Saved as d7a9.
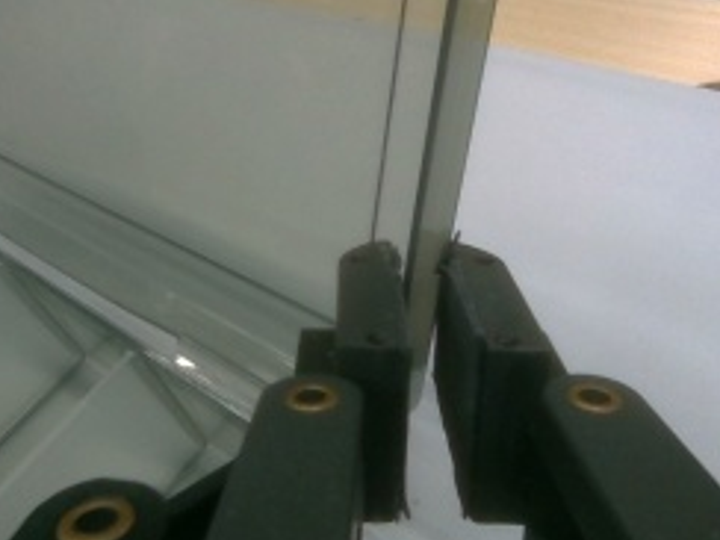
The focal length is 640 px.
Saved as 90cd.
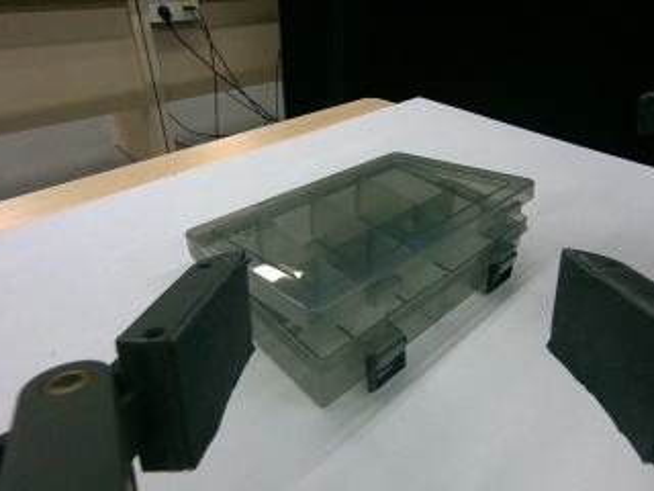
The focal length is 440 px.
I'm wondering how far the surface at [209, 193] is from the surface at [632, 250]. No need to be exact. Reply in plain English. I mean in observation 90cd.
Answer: About 37 cm, straight-line.
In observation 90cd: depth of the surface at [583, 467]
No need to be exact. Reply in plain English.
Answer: Looks like 20 cm.
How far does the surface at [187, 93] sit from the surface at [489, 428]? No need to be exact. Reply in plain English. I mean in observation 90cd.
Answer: That's roughly 173 cm.
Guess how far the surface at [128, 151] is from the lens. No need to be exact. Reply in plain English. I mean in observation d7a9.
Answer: Close to 15 cm.
